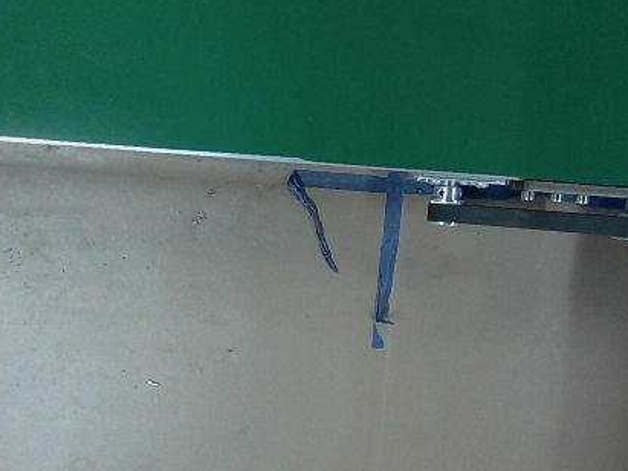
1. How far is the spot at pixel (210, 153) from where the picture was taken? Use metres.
0.363 metres
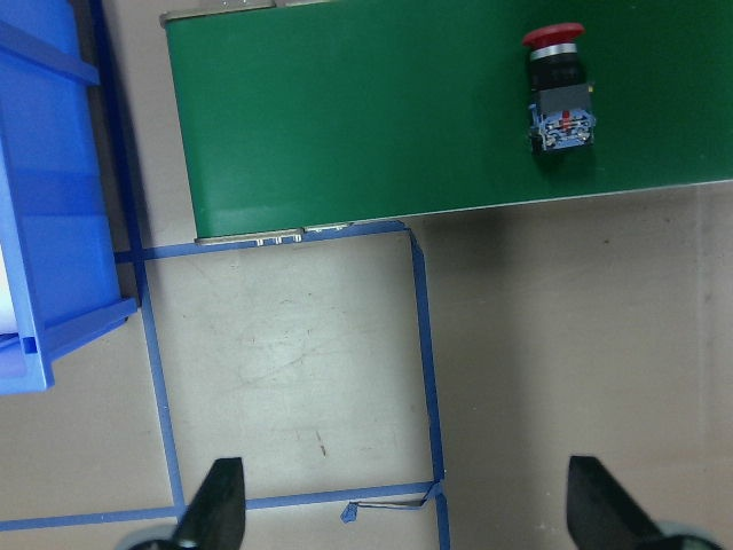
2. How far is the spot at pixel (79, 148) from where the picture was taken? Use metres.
0.415 metres
